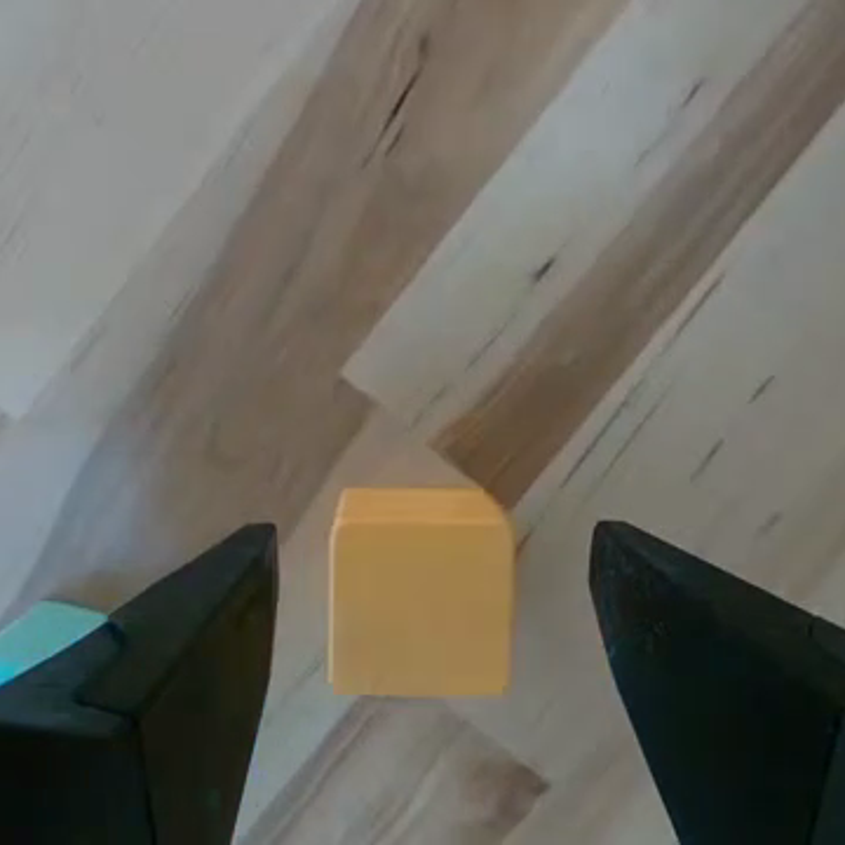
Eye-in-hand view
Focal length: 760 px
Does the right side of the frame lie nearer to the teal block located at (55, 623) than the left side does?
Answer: no
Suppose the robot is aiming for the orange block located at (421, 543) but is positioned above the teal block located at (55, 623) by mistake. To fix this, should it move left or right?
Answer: right
